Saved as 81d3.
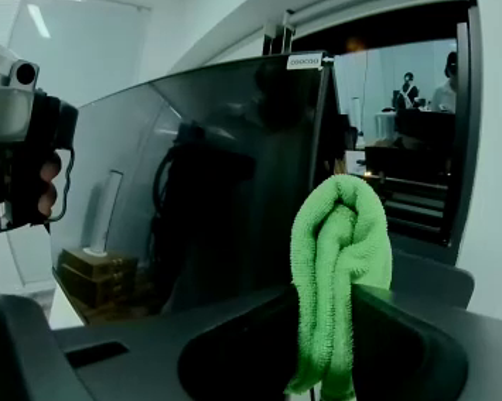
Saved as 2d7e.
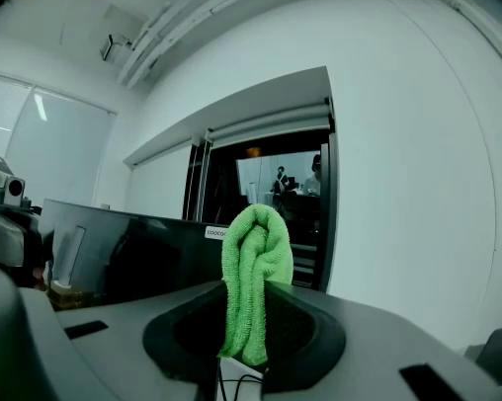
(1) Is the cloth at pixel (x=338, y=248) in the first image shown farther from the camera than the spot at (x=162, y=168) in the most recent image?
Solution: No
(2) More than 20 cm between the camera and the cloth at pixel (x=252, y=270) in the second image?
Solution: No
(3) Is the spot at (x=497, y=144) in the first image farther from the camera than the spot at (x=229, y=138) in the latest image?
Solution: No
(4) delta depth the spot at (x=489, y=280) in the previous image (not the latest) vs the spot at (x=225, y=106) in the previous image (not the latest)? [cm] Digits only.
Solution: 16.0
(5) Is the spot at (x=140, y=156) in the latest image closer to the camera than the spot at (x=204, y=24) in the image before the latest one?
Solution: No
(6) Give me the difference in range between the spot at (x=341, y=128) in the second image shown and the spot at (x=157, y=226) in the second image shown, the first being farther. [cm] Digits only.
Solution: 21.8
